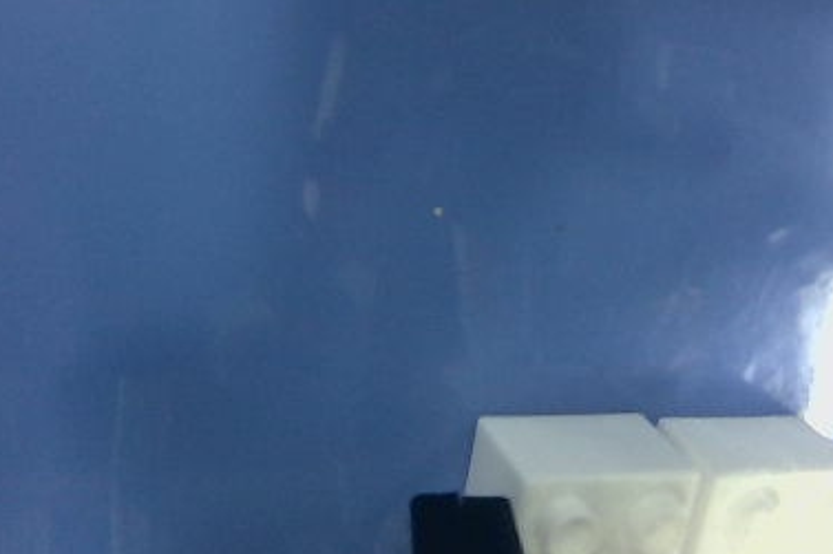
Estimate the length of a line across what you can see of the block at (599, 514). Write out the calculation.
Physical size ≈ 3.6 cm
Opposite edges: (466, 481), (682, 535)
Size in the image = √((682 − 466)² + (535 − 481)²) = 223 px
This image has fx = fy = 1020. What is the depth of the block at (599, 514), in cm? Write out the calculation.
Distance = focal length × physical size / size in the image = 1020 × 3.6 / 223 = 16.5 cm
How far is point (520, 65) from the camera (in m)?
0.157
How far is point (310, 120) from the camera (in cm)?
15.0
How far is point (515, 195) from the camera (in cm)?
16.3
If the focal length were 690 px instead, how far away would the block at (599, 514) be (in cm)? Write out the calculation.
Distance = focal length × physical size / size in the image = 690 × 3.6 / 223 = 11.1 cm
